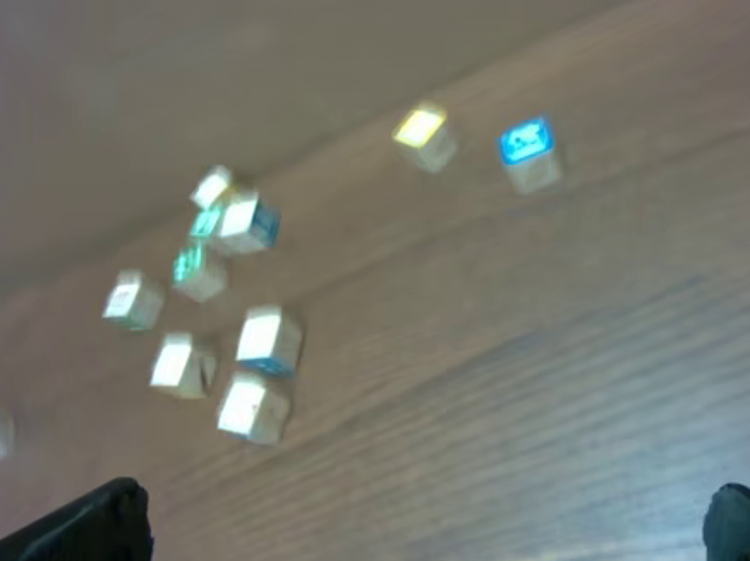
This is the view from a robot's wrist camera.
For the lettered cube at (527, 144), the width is 3.4 centimetres.
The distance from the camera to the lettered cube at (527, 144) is 35.6 centimetres.
